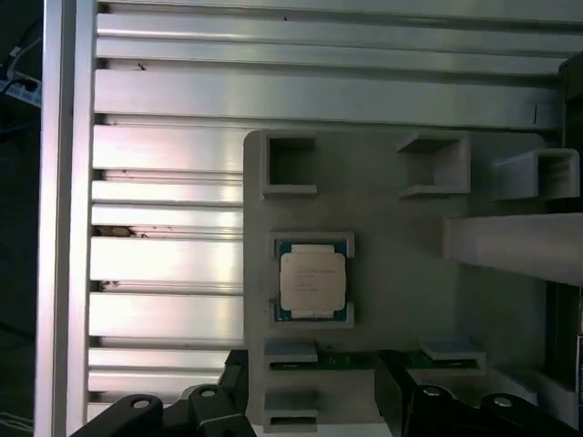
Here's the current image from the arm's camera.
What distance separates the cpu at (311, 279) from the camera?
=> approximately 23.6cm
What is the distance between the spot at pixel (475, 86) and the cpu at (311, 279), measured point to point?
=> approximately 18.4cm
So how far away from us is the spot at pixel (95, 73) in this picture?
=> approximately 25.4cm
At what distance from the camera does the spot at pixel (257, 159) appear?
=> approximately 24.9cm
what depth is the spot at pixel (371, 274) at
=> approximately 25.2cm
depth from camera for the spot at pixel (295, 67)
=> approximately 25.7cm
